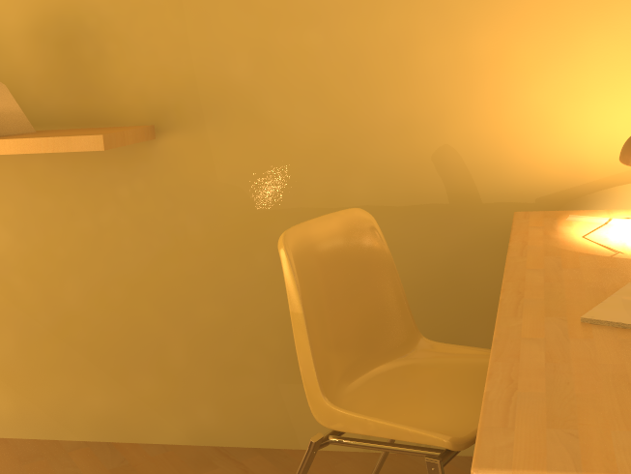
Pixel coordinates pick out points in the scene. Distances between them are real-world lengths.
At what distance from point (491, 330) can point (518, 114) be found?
0.59 meters

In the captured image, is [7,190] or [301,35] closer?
[301,35]

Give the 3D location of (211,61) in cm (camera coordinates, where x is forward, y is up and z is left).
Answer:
(239, 49, 29)

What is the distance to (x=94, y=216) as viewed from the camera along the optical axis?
2.58 m

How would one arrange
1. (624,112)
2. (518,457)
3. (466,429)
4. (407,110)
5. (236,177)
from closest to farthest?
(518,457) → (466,429) → (624,112) → (407,110) → (236,177)

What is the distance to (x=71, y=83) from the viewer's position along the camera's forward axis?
2.51 meters

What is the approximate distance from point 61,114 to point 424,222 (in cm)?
111

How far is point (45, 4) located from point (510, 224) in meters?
1.46

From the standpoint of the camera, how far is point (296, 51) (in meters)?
2.32

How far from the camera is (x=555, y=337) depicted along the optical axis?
3.93ft

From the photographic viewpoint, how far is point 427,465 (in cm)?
155

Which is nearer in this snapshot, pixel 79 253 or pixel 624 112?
pixel 624 112

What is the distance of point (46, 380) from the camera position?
2.74 meters

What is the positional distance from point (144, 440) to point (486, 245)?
4.01 feet

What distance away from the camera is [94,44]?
247cm

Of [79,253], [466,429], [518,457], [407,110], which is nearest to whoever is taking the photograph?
[518,457]

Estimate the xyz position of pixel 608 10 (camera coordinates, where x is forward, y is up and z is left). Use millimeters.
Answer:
(2096, 568, -735)

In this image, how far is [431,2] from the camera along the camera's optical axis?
2.20 metres

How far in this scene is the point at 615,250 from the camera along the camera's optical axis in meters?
1.67

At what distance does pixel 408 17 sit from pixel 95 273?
1.20m

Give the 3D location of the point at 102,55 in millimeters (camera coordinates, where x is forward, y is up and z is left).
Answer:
(2467, 520, 608)

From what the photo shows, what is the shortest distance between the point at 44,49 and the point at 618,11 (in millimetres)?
1601

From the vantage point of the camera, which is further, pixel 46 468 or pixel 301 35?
pixel 46 468
